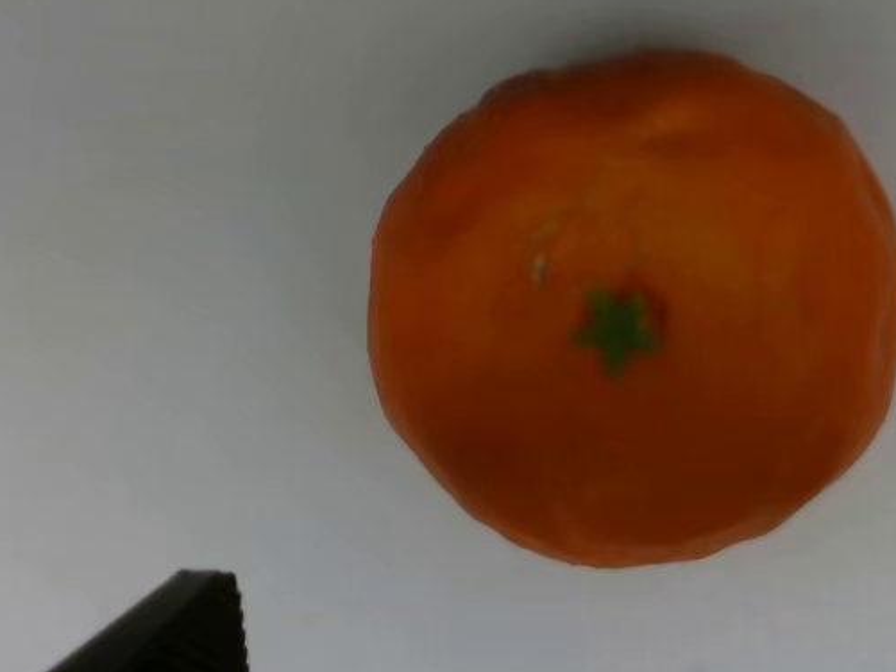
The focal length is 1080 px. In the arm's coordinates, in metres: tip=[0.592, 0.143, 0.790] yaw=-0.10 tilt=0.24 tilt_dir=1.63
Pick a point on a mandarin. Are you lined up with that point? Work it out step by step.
Mandarin: at (637, 306)
Where the gripper would land: (605, 548)
Gap right in the picture ≈ 0.004 m
Gap up in the picture ≈ 0.032 m
Picture right, in the arm's axes = (cos(yaw), sin(yaw)) = (cos(-0.10), sin(-0.10)) = (0.995, -0.100)
Picture up, in the arm's axes = (-sin(yaw), cos(yaw)) = (0.100, 0.995)
Move = gap right · picture right + gap up · picture up = 0.004 · (0.995, -0.100) + 0.032 · (0.100, 0.995) = (0.007, 0.031) m
Goal = tip + move = (0.592, 0.143) + (0.007, 0.031) = (0.599, 0.174) m
Distance to move = √(0.007² + 0.031²) = 0.032 m
Lined up (within 0.02 m)? 0.032 ≥ 0.02, so no
